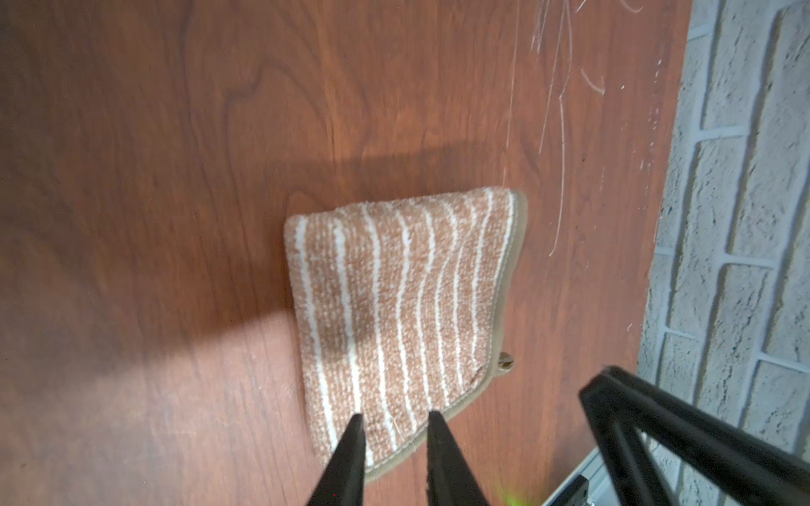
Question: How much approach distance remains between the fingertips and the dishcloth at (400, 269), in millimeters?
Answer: About 59 mm

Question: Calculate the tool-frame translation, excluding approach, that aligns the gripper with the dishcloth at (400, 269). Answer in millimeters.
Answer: Right by 1 mm and up by 21 mm

